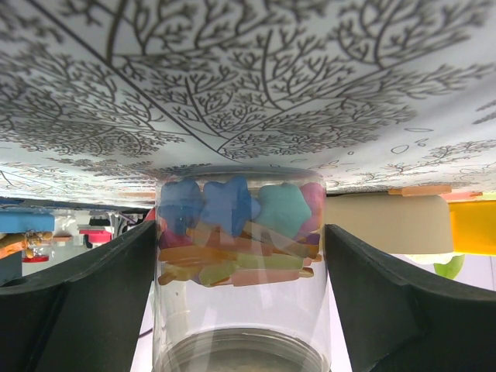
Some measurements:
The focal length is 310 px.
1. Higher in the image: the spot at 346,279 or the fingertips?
the fingertips
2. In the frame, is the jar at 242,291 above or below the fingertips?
below
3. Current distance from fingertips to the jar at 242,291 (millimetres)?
42mm
